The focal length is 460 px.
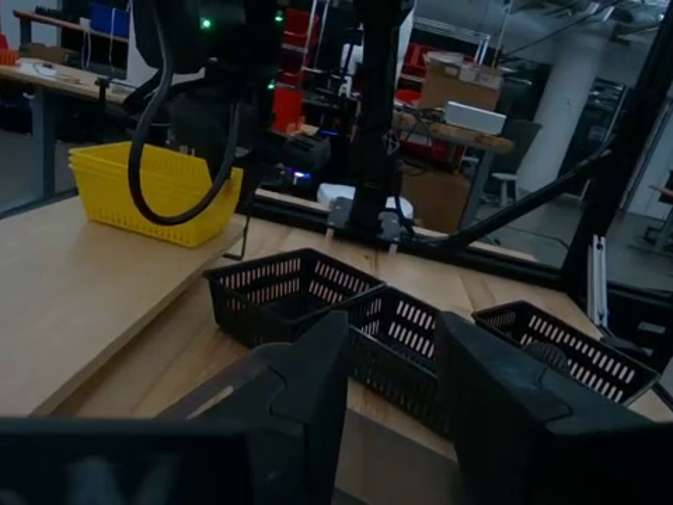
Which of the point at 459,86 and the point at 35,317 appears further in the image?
the point at 459,86

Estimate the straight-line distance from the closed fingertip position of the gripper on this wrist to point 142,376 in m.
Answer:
0.297

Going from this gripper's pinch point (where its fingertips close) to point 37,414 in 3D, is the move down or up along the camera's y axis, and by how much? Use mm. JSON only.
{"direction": "down", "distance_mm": 71}

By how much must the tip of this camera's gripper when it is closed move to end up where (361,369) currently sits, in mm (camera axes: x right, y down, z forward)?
(7, 84, 292)

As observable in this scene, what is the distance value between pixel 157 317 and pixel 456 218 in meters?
2.380

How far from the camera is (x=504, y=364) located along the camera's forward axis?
0.246 feet

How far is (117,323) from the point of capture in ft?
1.126

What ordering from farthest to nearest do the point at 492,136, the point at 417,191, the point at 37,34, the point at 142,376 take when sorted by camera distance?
the point at 37,34 → the point at 417,191 → the point at 492,136 → the point at 142,376

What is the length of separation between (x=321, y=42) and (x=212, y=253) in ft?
10.672

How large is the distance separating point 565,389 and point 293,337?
0.329 m

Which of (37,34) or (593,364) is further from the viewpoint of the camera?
(37,34)

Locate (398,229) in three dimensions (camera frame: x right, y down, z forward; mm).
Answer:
(108, -39, 775)

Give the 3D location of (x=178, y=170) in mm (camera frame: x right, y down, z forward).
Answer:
(-191, -100, 560)

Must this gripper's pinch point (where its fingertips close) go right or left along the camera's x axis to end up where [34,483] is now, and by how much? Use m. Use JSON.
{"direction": "left", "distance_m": 0.038}

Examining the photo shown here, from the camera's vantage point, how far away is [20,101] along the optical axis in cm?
373.6

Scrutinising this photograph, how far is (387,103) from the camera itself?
25.70 inches

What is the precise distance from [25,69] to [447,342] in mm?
2952

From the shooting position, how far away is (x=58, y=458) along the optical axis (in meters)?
0.034

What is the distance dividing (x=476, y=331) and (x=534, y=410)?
1.21 inches

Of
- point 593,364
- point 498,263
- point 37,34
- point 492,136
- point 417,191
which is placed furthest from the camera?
point 37,34

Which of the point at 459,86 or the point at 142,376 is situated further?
the point at 459,86

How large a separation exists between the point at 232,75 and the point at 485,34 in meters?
4.460

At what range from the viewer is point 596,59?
13.427ft

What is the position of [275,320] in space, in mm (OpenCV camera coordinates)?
(-50, 57, 380)

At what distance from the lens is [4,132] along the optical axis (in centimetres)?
371.3

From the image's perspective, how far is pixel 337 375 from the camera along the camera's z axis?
0.081 m

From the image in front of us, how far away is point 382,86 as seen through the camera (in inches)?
25.25
